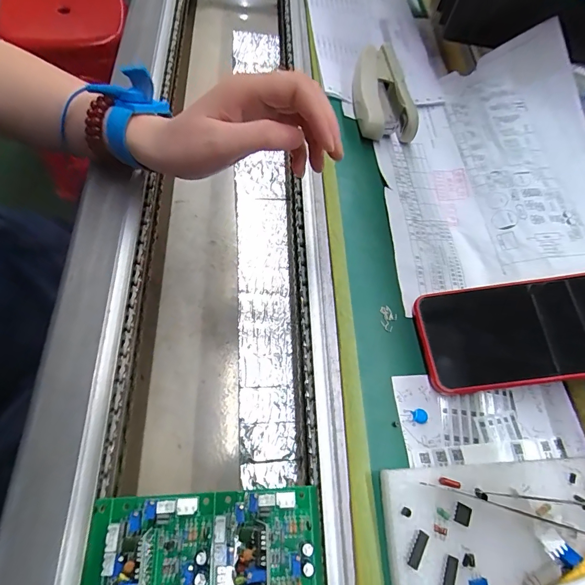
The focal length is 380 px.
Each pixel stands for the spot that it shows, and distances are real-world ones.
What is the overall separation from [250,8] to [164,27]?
295mm

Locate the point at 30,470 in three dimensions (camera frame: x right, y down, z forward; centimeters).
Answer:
(-15.4, 10.5, 22.1)

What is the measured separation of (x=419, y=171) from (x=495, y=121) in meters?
0.096

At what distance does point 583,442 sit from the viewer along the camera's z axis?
267 mm

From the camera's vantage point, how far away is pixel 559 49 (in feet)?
1.220

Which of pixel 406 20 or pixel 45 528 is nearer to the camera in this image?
pixel 45 528

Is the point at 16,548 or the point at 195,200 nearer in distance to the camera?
the point at 16,548

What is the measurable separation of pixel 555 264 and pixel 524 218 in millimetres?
48

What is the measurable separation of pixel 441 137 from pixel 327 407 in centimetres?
29.8

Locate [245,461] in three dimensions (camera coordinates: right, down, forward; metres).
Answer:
(-0.042, 0.150, 0.334)

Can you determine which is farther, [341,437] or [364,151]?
[364,151]

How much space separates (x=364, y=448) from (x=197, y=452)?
16.6cm

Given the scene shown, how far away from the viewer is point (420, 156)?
14.72 inches

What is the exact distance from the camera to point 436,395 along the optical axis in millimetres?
273

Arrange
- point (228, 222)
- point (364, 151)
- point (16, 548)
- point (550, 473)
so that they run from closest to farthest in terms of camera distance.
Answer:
point (16, 548) → point (550, 473) → point (364, 151) → point (228, 222)

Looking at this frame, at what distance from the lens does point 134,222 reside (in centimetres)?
30.8

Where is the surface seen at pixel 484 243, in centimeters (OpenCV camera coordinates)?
(16.7, -4.3, 32.6)

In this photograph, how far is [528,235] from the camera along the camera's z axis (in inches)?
12.40

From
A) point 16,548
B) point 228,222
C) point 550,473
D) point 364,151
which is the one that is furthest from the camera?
point 228,222

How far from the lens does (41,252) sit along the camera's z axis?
0.435 meters

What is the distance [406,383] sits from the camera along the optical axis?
273 millimetres

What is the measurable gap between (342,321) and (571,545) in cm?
19.3

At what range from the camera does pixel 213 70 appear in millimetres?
560
